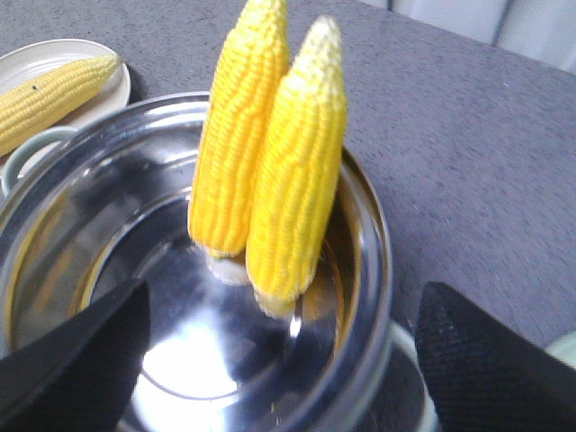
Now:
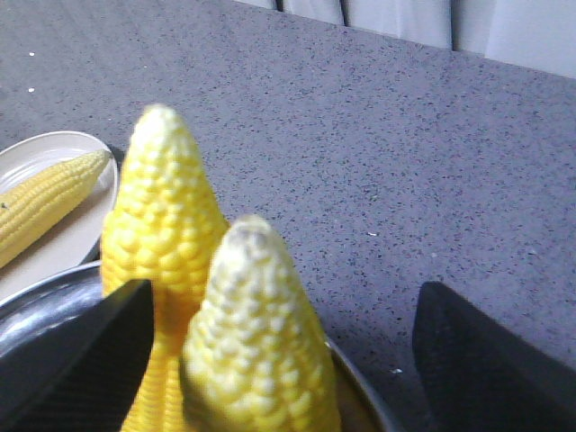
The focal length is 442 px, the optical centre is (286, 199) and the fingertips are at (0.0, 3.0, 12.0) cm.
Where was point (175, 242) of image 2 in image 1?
[273, 46]
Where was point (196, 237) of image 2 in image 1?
[282, 46]
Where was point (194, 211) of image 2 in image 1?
[281, 33]
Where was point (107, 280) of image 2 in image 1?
[228, 69]
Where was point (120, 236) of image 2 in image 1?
[244, 40]
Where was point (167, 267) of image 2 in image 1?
[267, 59]
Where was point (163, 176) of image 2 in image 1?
[273, 9]
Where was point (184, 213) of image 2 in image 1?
[278, 32]
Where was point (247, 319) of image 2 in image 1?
[325, 57]
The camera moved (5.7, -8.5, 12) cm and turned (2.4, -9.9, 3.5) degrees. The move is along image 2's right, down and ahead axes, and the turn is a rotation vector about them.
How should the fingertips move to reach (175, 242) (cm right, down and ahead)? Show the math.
In image 1: (273, 46)
Lens distortion: small
With the camera's turn undone = (273, 46) rotated by (-2.4, 9.9, -3.5) degrees = (341, 64)
Disparity in y = 64 - 242 = -178 px
Pixels from centre = 64 - 199 = -135 px
Depth = (focal length * move down - pixels from centre * move ahead) / disparity = (442 * (-8.5) - (-135) * 12) / (-178) = (-3757 - (-1620)) / (-178) = -2137 / (-178) = 12.0 cm
Right of the camera = (x - centre x) * depth / focal length = (175 - 286) * 12.0 / 442 = -3.0 cm
Down from the camera = (y - centre y) * depth / focal length = (242 - 199) * 12.0 / 442 = 1.2 cm
Offset = (right, down, depth) - fingertips = (-3.0, 1.2, 12.0) - (0.0, 3.0, 12.0) = (-3.0, -1.8, 0.0) cm
Would the fingertips close on that exact spot? maybe
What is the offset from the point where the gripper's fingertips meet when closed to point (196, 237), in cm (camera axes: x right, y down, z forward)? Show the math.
In image 1: (282, 46)
Lens distortion: small
With the camera's turn undone = (282, 46) rotated by (-2.4, 9.9, -3.5) degrees = (350, 63)
Disparity in y = 63 - 237 = -174 px
Pixels from centre = 63 - 199 = -136 px
Depth = (focal length * move down - pixels from centre * move ahead) / disparity = (442 * (-8.5) - (-136) * 12) / (-174) = (-3757 - (-1632)) / (-174) = -2125 / (-174) = 12.2 cm
Right of the camera = (x - centre x) * depth / focal length = (196 - 286) * 12.2 / 442 = -2.5 cm
Down from the camera = (y - centre y) * depth / focal length = (237 - 199) * 12.2 / 442 = 1.0 cm
Offset = (right, down, depth) - fingertips = (-2.5, 1.0, 12.2) - (0.0, 3.0, 12.0) = (-2.5, -2.0, 0.2) cm
Would the fingertips close on that exact spot? maybe
